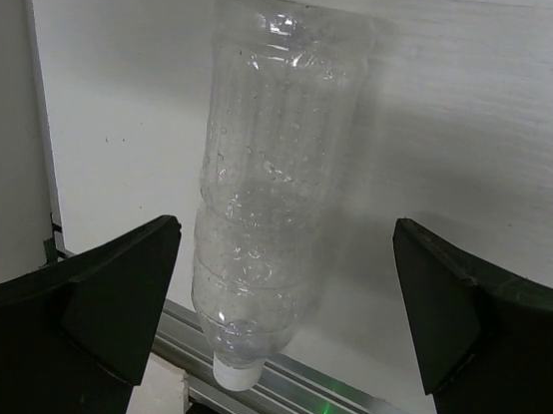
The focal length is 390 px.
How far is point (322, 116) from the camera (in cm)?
19.4
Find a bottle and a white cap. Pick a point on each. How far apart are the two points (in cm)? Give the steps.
Bottle: pixel (290, 59), depth ≈ 19.2 cm
White cap: pixel (233, 378), depth ≈ 21.2 cm
Offset in the image plane ≈ 17.0 cm
Depth offset = 21.2 − 19.2 = 2.0 cm
Total distance = √(offset in the image plane² + depth offset²) = √(17.0² + 2.0²) = 17.1 cm
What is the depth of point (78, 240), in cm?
32.9
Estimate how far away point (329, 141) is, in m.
0.196
